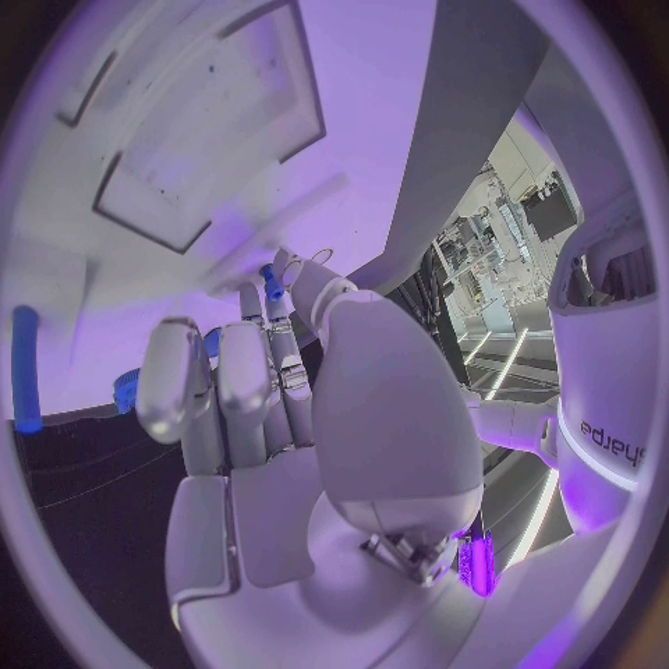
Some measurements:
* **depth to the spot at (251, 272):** 127 mm
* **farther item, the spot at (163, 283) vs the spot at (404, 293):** The spot at (404, 293)
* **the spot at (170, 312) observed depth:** 107 mm
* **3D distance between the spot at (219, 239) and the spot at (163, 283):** 42 mm
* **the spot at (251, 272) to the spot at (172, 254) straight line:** 59 mm
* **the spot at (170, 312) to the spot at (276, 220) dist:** 92 mm
